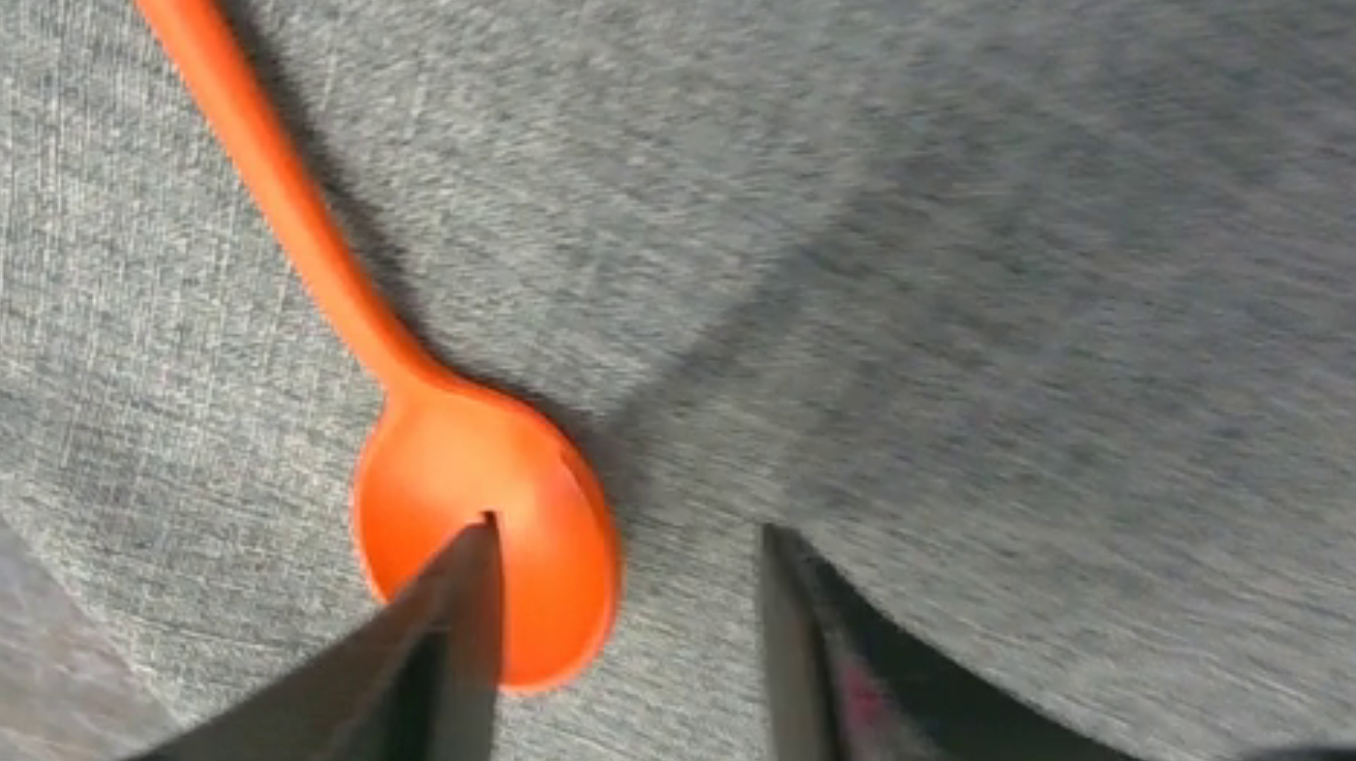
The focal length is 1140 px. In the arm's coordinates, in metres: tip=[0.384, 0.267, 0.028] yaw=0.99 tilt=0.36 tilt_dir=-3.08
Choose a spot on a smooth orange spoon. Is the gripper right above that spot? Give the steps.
Smooth orange spoon: pixel (454, 454)
Going straight down, the gripper lands at: (651, 486)
Offset right in the image ≈ -0.027 m
Offset up in the image ≈ 0.006 m
Image right, in the arm's axes = (cos(yaw), sin(yaw)) = (cos(0.99), sin(0.99)) = (0.549, 0.836)
Image up, in the arm's axes = (-sin(yaw), cos(yaw)) = (-0.836, 0.549)
Move = offset right · image right + offset up · image up = -0.027 · (0.549, 0.836) + 0.006 · (-0.836, 0.549) = (-0.020, -0.019) m
Goal = tip + move = (0.384, 0.267) + (-0.020, -0.019) = (0.364, 0.248) m
Distance to move = √((-0.020)² + (-0.019)²) = 0.028 m
Lined up (within 0.02 m)? 0.028 ≥ 0.02, so no
